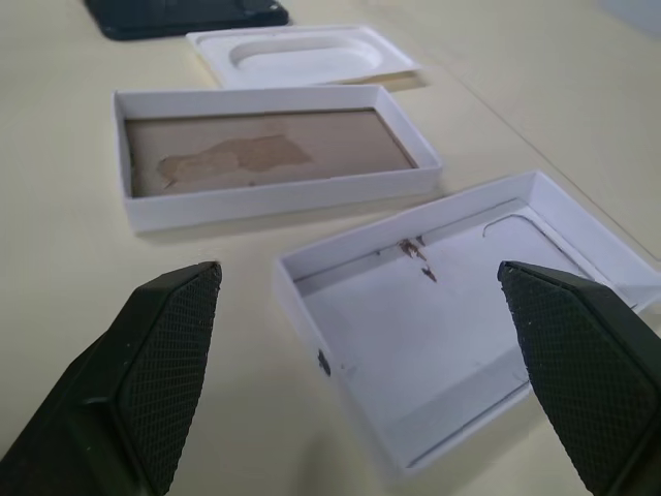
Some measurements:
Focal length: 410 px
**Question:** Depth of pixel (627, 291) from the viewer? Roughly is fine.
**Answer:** 22 cm

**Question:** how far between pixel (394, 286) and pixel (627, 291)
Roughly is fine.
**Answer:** 13 cm

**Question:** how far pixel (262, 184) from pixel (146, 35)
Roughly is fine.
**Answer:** 19 cm

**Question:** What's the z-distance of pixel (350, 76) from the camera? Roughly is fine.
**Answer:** 32 cm

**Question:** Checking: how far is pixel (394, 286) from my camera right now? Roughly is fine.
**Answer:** 20 cm

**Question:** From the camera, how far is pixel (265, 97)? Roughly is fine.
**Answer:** 27 cm

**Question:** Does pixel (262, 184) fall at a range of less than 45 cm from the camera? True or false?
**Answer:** true

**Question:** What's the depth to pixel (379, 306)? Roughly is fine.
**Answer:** 19 cm

